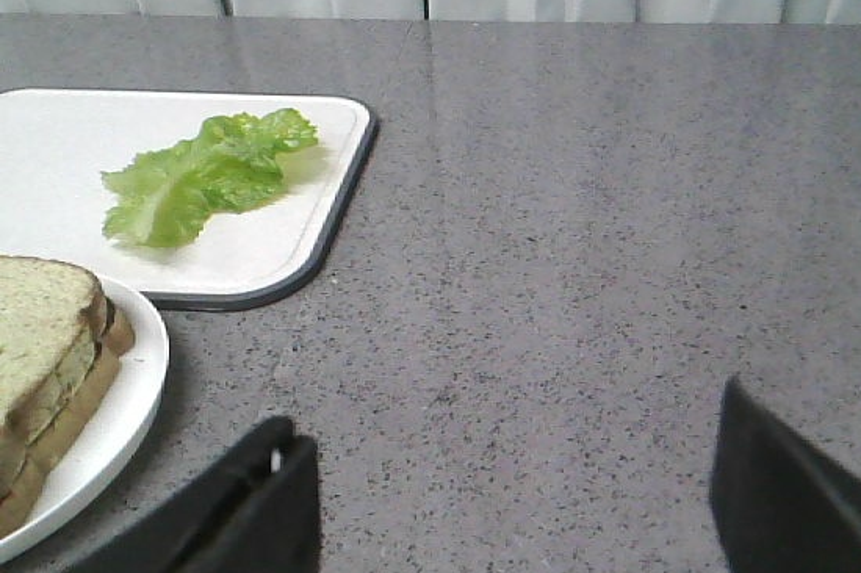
**Tell me the gap between the fingertips and the white plate seen at <110, 440>. I need it in inches. No need to be exact.**
11 in.

**In this image, is the bread seen at <64, 334> less than 7.6 in from the tips of the fingers?**
No.

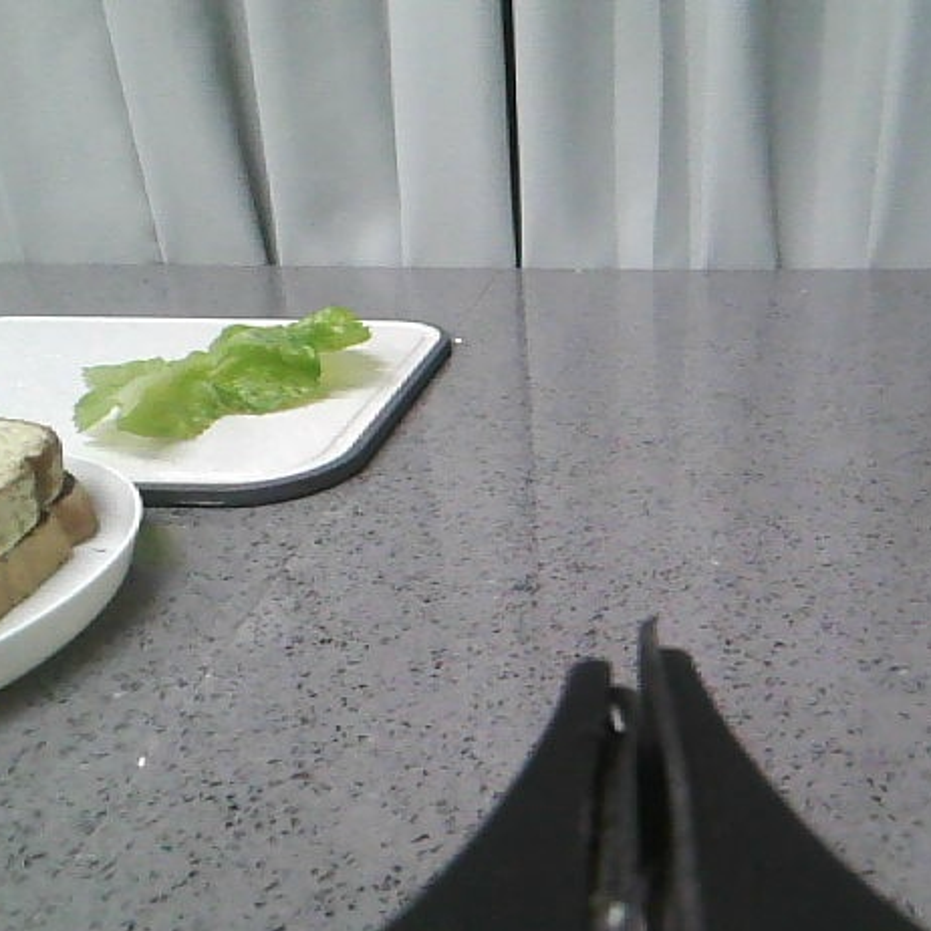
**Tell me the gap between the fingertips and the bread seen at <37, 512>. I need it in inches. No need to be exact.**
11 in.

**In this image, is the white plate seen at <41, 625> less than 3.7 in from the tips of the fingers?**
No.

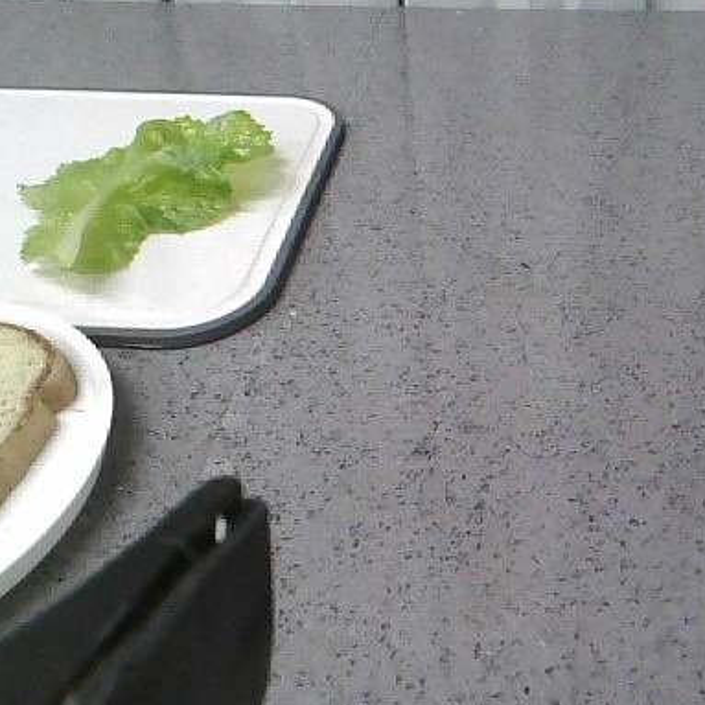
**Tell me the gap between the fingertips and the white plate seen at <37, 510>. I need it in inches. No need to be exact.**
11 in.

